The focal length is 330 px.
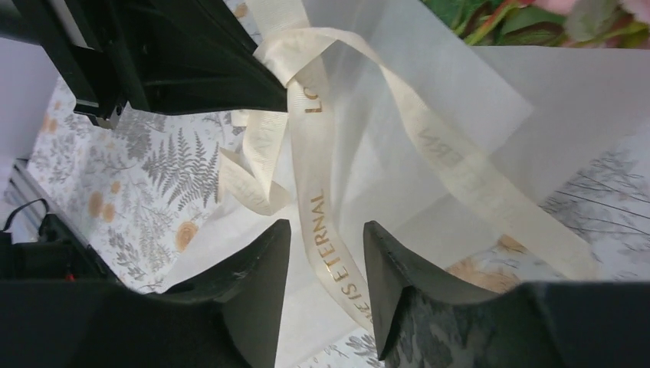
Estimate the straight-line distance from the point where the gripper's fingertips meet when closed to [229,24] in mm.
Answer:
110

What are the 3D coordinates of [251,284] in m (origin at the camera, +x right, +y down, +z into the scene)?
(-0.018, 0.023, 0.079)

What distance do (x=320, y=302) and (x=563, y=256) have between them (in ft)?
0.631

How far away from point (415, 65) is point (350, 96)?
0.196ft

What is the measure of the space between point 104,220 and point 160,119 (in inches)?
6.94

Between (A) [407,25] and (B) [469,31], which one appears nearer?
(B) [469,31]

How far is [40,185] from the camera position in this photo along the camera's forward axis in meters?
0.591

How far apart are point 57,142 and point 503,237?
70.2 cm

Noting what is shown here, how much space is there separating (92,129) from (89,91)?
1.519ft

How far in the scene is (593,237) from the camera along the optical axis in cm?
21.3

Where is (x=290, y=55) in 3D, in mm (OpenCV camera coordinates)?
(-20, -70, 175)

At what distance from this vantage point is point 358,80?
0.869 feet

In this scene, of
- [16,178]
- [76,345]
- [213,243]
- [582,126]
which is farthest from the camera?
[16,178]

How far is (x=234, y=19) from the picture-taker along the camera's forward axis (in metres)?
0.163

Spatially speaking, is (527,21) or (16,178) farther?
(16,178)

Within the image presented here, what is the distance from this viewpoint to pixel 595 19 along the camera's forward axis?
184mm

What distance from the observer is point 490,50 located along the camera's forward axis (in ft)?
0.655

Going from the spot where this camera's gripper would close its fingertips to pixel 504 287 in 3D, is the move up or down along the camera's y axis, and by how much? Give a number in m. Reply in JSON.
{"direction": "down", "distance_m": 0.052}

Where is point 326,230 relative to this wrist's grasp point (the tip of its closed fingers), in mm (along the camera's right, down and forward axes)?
(0, 9, 62)

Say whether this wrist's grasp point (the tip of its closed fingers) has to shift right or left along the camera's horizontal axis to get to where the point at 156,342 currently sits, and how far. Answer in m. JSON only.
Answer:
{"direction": "left", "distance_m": 0.021}

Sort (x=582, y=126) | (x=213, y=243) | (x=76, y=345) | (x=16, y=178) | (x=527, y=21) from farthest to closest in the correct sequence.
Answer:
(x=16, y=178), (x=213, y=243), (x=582, y=126), (x=527, y=21), (x=76, y=345)

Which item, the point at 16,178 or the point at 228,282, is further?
the point at 16,178

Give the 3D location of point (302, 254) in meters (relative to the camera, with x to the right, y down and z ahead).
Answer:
(-0.024, 0.062, 0.309)

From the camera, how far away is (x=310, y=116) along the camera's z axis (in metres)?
0.188

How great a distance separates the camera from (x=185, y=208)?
401 mm

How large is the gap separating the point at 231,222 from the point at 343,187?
143 millimetres

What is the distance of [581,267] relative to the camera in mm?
214
